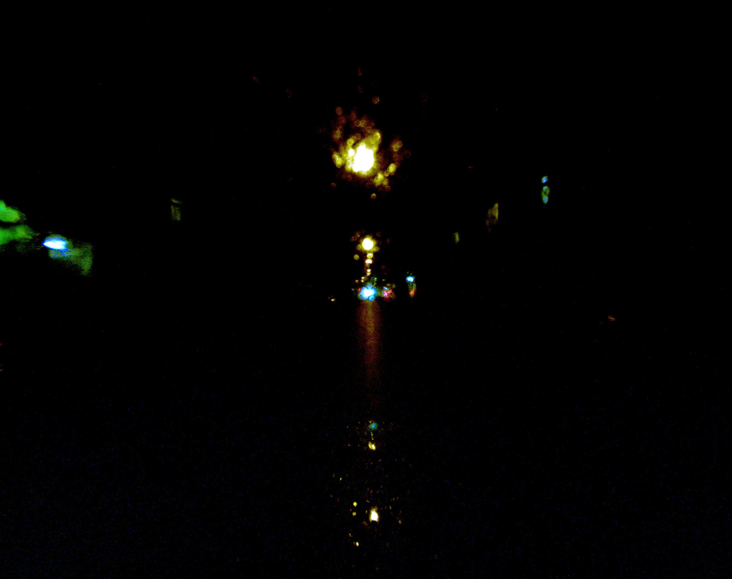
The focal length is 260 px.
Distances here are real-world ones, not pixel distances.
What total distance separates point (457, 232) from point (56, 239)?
25.3m

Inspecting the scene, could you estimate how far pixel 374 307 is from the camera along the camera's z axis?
1005 inches

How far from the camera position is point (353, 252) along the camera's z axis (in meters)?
56.2

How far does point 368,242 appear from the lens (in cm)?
3915

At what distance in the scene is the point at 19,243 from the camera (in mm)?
9358

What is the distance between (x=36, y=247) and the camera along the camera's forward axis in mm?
9436

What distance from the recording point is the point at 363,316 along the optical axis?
1679 cm

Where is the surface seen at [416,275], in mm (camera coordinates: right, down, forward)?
(8391, -2843, 44082)

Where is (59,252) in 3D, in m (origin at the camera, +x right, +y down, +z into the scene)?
(-14.48, -1.86, 12.10)

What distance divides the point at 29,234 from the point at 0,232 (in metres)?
0.65

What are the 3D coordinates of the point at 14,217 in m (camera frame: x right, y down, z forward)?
(-11.70, -2.48, 8.52)

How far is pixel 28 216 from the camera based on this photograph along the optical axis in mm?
8966

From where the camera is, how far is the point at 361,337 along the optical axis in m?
9.67

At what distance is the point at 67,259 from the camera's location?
11969 millimetres
